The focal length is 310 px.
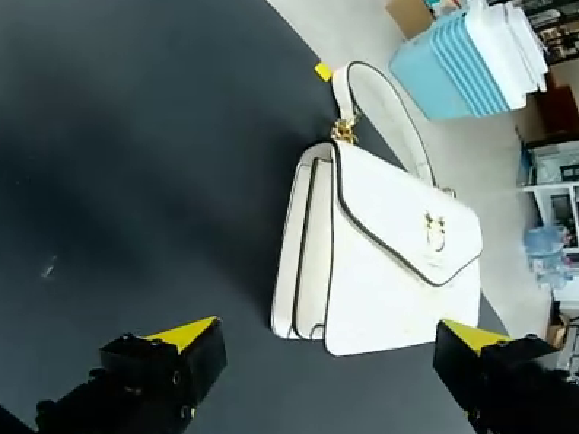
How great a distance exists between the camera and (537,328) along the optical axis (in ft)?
9.62

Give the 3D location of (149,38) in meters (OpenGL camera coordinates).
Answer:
(-0.109, 0.131, -0.186)

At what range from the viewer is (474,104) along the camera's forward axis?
1.36 m

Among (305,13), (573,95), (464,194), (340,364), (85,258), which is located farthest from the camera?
(573,95)

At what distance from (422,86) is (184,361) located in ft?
6.00

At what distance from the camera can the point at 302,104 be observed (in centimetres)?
25.1

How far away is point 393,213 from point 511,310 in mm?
3132

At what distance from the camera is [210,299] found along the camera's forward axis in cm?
19.8

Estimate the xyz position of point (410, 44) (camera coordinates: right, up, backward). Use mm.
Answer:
(666, 1004, -1478)

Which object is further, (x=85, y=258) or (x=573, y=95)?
(x=573, y=95)

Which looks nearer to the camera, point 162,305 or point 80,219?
point 80,219

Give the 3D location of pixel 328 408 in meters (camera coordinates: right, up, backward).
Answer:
(0.030, -0.171, -0.235)

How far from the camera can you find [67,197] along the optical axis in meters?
0.15

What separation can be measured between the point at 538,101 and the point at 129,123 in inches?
184.11

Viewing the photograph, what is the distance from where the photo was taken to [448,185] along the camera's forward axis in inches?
71.32

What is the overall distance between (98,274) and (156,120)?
0.349 ft

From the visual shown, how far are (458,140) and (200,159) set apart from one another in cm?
222.9

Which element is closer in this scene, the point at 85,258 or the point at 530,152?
the point at 85,258

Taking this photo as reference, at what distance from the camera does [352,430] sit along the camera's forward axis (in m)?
0.24

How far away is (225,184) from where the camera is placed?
21.1cm

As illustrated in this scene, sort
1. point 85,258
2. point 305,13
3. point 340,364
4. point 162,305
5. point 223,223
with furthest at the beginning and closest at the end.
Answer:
point 305,13
point 340,364
point 223,223
point 162,305
point 85,258

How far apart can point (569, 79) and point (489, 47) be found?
10.181 ft

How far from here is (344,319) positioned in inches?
6.69
